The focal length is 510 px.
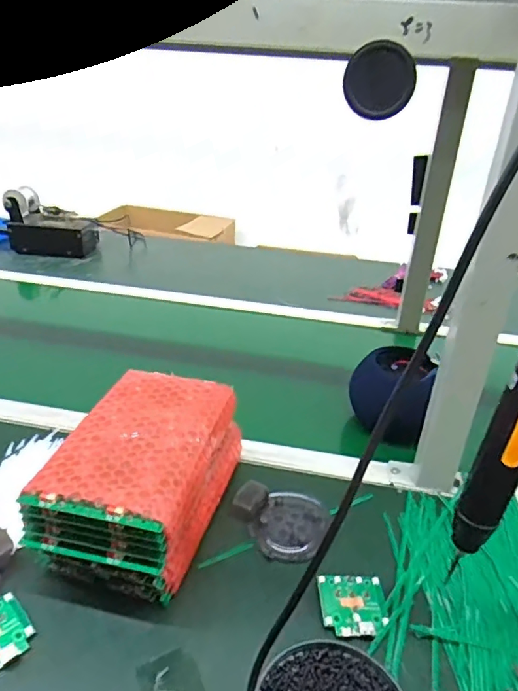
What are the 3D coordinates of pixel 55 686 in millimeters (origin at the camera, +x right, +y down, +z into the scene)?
(-157, 263, 395)

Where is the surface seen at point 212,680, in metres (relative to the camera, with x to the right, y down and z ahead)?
(-0.037, 0.264, 0.403)

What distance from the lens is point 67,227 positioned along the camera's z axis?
1.24m

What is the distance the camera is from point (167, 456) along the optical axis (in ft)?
1.51

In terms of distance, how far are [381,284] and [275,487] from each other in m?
0.70

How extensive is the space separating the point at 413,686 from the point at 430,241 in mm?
713

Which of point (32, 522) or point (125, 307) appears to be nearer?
point (32, 522)

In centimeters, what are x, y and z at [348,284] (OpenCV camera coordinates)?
(21.2, -14.4, 121.8)

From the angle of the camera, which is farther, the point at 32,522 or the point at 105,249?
the point at 105,249

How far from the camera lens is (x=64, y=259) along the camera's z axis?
4.067 feet

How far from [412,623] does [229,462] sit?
235mm

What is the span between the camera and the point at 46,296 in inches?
52.17

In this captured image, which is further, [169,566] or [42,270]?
[42,270]

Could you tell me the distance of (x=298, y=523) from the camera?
21.12 inches

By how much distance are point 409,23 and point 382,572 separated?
500 mm

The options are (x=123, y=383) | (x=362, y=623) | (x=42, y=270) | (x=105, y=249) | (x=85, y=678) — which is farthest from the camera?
(x=105, y=249)

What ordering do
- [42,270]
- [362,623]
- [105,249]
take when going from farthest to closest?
[105,249] > [42,270] > [362,623]

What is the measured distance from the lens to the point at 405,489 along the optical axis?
59.8 cm

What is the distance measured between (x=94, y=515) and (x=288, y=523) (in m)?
0.21

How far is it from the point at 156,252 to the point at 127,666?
3.763 feet

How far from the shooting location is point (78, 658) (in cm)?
41.1

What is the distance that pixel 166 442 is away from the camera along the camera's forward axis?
1.559 ft

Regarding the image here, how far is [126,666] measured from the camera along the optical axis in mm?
406
